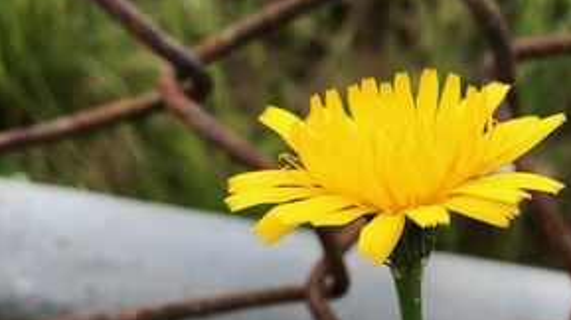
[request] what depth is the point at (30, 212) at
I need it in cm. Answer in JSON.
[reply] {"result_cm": 24.8}
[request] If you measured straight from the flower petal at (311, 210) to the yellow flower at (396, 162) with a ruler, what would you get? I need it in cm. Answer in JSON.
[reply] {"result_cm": 1.0}
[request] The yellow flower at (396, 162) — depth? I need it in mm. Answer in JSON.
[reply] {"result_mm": 168}
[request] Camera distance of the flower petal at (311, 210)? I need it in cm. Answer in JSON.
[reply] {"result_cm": 16.8}
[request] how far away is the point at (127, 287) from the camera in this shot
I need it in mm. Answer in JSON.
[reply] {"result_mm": 247}
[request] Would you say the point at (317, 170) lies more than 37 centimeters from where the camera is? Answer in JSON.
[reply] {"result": false}
